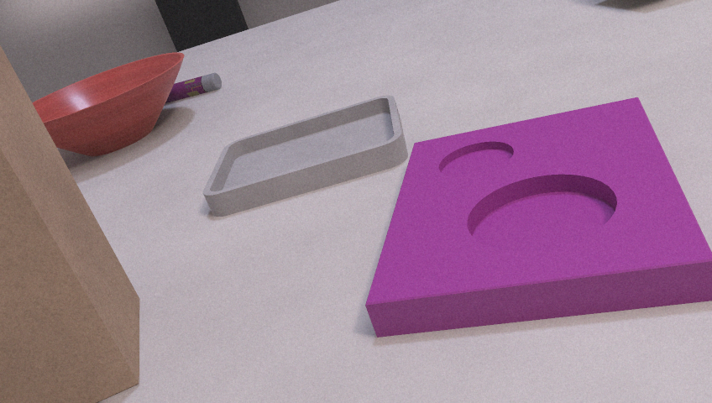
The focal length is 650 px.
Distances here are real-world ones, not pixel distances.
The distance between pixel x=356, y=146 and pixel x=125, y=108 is 214 mm.
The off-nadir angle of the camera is 65 degrees.
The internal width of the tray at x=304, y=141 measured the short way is 72 mm.
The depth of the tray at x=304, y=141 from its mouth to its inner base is 9 mm.
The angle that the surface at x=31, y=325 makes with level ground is 90 degrees.
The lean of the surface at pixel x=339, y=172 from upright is 0 degrees.
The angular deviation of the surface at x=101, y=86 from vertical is 44 degrees.
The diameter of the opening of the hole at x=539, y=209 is 49 mm.
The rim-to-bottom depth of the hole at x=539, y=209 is 7 mm.
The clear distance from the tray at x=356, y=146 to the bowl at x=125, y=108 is 118 mm.
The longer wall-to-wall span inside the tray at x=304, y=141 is 100 mm.
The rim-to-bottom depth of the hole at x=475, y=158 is 4 mm.
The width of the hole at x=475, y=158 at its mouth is 31 mm.
